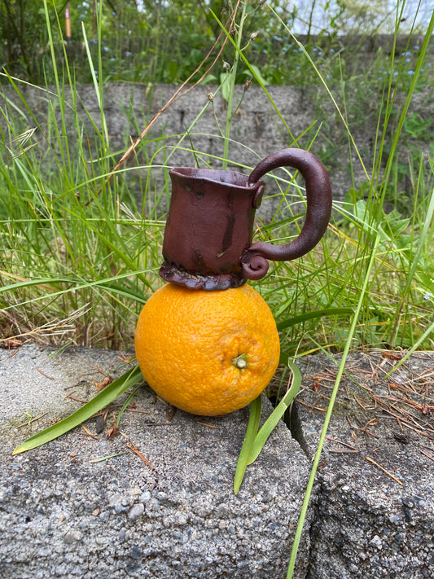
Q: More than 46 millimetres wide: is that true of the orange located at (207, 347)? (yes/no)
A: yes
Q: So how long's the swirly cup handle located at (313, 212)?
A: Roughly 73 millimetres at its longest.
Q: Do you know how wide the swirly cup handle located at (313, 212) is?
A: Something like 48 millimetres.
